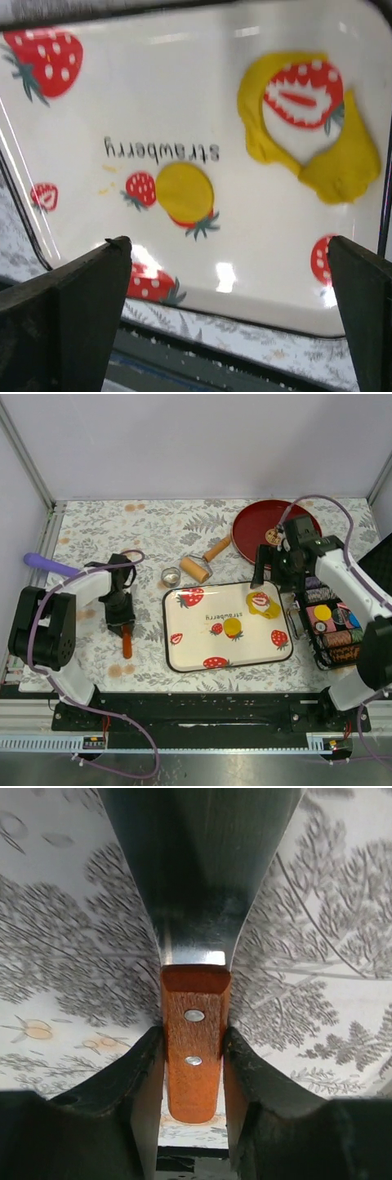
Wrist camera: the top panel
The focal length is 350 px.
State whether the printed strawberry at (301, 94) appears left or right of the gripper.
Right, judging by the image.
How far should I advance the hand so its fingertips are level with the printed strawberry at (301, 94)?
5 inches or so.
